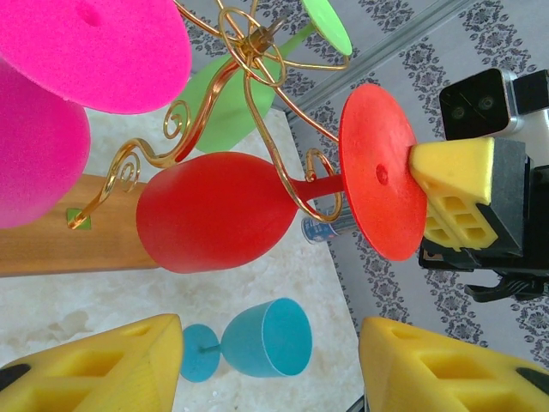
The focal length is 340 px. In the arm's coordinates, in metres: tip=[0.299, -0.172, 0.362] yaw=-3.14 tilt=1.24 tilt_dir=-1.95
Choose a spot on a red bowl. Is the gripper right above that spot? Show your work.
Red bowl: pixel (214, 210)
Going straight down, the gripper lands: left of the image
Offset right in the image ≈ 0.022 m
Offset up in the image ≈ 0.084 m
Image right, in the arm's axes = (cos(yaw), sin(yaw)) = (cos(-3.14), sin(-3.14)) = (-1.000, -0.002)
Image up, in the arm's axes = (-sin(yaw), cos(yaw)) = (0.002, -1.000)
Move = offset right × image right + offset up × image up = 0.022 × (-1.000, -0.002) + 0.084 × (0.002, -1.000) = (-0.022, -0.084) m
New position = tip + move = (0.299, -0.172) + (-0.022, -0.084) = (0.277, -0.256) m
Distance to move = √((-0.022)² + (-0.084)²) = 0.087 m
Lined up (within 0.02 m)? 0.087 ≥ 0.02, so no
